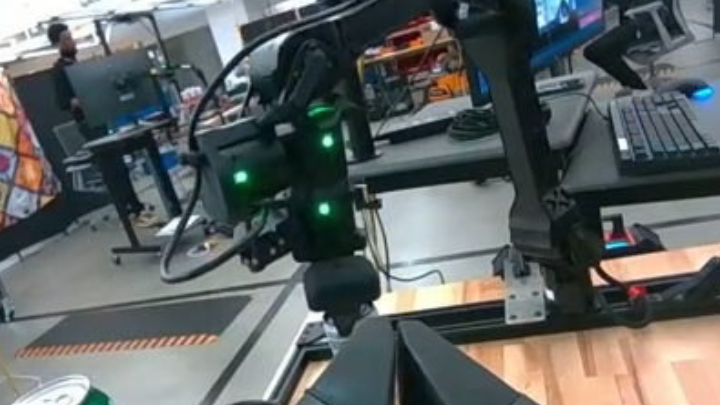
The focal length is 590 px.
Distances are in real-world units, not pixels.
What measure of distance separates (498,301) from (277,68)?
0.489 meters

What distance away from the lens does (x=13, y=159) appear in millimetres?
5171

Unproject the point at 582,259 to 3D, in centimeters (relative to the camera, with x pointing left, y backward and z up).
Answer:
(-26.6, -71.2, -7.0)

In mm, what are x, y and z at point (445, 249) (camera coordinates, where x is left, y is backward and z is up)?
(-464, -3238, -258)

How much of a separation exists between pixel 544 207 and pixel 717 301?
0.227 metres

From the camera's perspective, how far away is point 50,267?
4.819 meters

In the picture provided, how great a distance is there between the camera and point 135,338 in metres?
3.075

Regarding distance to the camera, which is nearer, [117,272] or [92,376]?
[92,376]

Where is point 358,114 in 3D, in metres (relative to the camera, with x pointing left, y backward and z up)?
(0.005, -1.223, 0.179)

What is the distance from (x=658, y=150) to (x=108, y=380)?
8.479ft

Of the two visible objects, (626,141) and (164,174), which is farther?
(164,174)

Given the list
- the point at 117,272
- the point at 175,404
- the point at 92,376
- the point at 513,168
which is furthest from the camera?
the point at 117,272

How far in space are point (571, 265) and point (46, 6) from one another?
215.15 inches

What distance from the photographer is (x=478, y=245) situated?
3.162 meters

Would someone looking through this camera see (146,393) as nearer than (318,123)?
No

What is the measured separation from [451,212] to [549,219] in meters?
3.059

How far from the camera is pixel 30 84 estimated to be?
5169mm

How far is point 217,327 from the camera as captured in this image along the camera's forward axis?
2966 millimetres

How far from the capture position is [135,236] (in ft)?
14.824

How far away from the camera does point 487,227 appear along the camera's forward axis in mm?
3359

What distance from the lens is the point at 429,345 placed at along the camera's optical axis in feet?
0.298

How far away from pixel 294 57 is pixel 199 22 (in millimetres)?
5296

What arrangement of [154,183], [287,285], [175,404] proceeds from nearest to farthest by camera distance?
1. [175,404]
2. [287,285]
3. [154,183]
